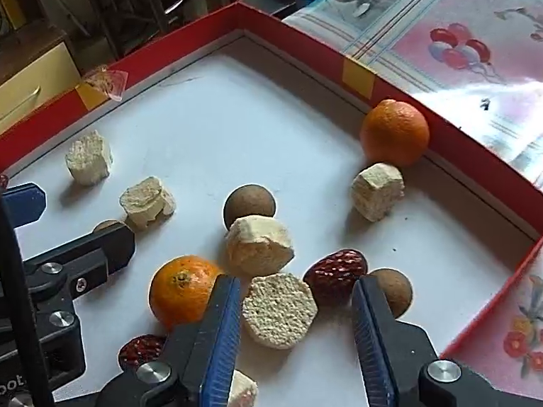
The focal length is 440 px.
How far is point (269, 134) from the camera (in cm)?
25.0
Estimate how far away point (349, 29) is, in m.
0.304
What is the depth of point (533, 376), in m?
0.149
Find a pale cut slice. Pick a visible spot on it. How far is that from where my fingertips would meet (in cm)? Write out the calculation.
Where the fingertips would meet: pixel (293, 300), depth: about 12.9 cm
Pale cut slice: pixel (280, 308), depth: about 16.5 cm
Ahead = object depth - fingertip depth = 16.5 - 12.9 = 3.6 cm
Right of the fingertips: about -0.5 cm
Down from the fingertips: about 1.3 cm
Total distance = sqrt(ahead^2 + right^2 + down^2) = sqrt(3.6^2 + (-0.5)^2 + 1.3^2) = 3.9 cm
